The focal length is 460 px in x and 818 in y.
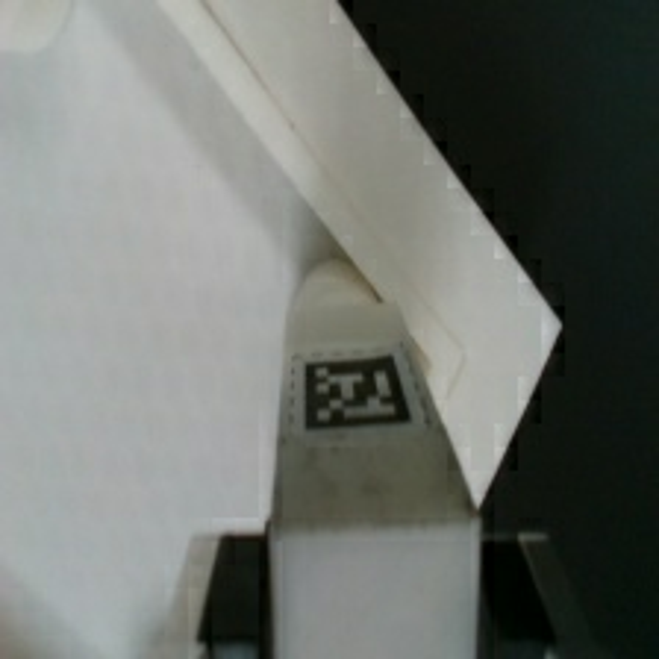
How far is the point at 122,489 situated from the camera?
0.538 feet

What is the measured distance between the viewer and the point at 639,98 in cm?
15.5

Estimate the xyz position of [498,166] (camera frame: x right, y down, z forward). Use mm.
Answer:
(55, -30, 156)

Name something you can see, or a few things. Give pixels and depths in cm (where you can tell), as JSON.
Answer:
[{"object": "tabletop", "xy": [148, 295], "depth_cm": 15.4}, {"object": "leg", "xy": [360, 442]}]

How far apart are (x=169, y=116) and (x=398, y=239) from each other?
75mm

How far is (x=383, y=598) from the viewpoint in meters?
0.065

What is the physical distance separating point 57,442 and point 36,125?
6.0cm

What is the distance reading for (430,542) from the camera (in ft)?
0.210

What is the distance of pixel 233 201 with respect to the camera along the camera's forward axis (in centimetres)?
15.1

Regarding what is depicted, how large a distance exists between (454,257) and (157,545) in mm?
118

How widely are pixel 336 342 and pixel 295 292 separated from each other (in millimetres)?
59

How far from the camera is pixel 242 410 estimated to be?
162mm

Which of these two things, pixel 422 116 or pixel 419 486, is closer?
pixel 419 486

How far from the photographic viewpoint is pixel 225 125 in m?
0.147

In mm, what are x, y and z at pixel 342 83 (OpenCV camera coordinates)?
(2, -35, 122)

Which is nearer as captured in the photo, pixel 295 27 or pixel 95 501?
pixel 295 27

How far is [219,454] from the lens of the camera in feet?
0.538

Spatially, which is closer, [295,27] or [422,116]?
[295,27]
